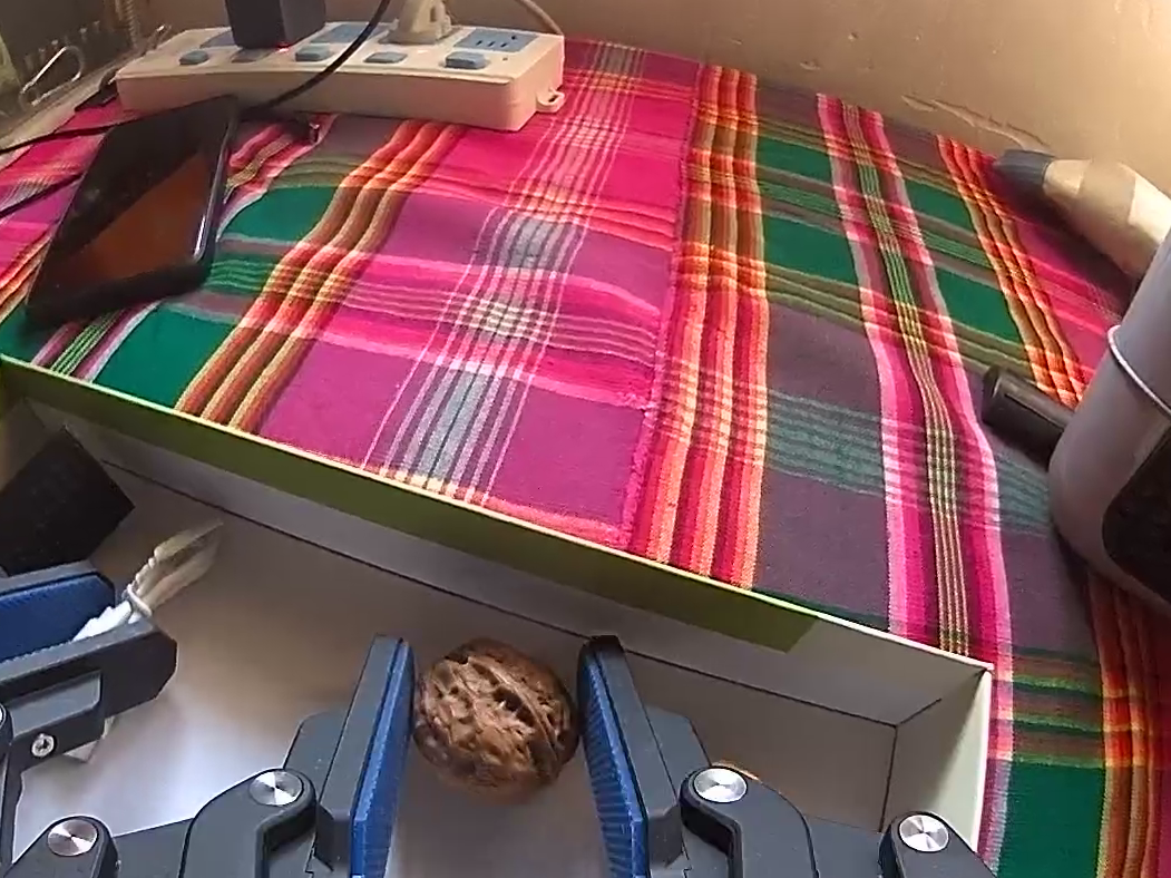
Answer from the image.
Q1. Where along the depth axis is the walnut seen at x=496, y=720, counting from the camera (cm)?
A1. About 10.8 centimeters

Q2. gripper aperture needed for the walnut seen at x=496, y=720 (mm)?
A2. About 28 millimeters

